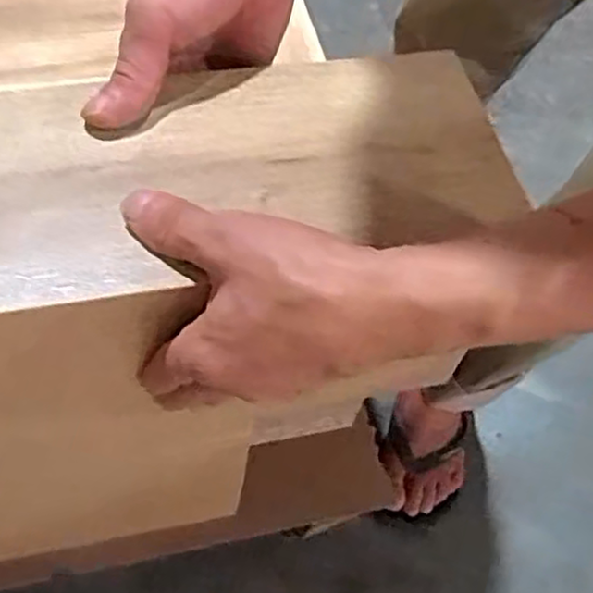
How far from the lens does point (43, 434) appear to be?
0.41m

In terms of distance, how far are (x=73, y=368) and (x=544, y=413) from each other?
2.557 ft

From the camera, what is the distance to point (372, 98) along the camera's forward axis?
1.255ft

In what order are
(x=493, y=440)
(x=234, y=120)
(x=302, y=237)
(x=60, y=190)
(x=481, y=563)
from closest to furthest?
(x=302, y=237) → (x=60, y=190) → (x=234, y=120) → (x=481, y=563) → (x=493, y=440)

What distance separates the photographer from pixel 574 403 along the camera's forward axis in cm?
98.7

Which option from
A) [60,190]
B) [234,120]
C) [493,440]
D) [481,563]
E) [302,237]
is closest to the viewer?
[302,237]

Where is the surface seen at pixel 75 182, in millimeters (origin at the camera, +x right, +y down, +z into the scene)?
(-104, -53, 333)

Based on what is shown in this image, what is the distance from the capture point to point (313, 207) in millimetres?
335

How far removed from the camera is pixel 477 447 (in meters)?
0.92

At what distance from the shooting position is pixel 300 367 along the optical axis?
28.6cm

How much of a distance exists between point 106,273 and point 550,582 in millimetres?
746

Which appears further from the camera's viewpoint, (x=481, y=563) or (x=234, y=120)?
(x=481, y=563)

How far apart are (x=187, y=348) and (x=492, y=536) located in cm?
67.9

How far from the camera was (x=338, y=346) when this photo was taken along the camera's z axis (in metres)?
0.27

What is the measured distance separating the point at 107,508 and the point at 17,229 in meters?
0.32

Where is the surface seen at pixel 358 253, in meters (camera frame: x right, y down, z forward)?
(0.022, -0.015, 0.264)

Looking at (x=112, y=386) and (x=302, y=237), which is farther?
(x=112, y=386)

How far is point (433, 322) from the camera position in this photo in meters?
0.26

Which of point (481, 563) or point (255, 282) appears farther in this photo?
point (481, 563)

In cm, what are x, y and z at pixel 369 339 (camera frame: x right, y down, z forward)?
(2.7, 1.6, 26.6)

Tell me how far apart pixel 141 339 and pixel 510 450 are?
72.1 cm

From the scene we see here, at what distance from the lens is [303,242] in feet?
0.89

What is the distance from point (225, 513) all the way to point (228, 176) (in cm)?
39.7
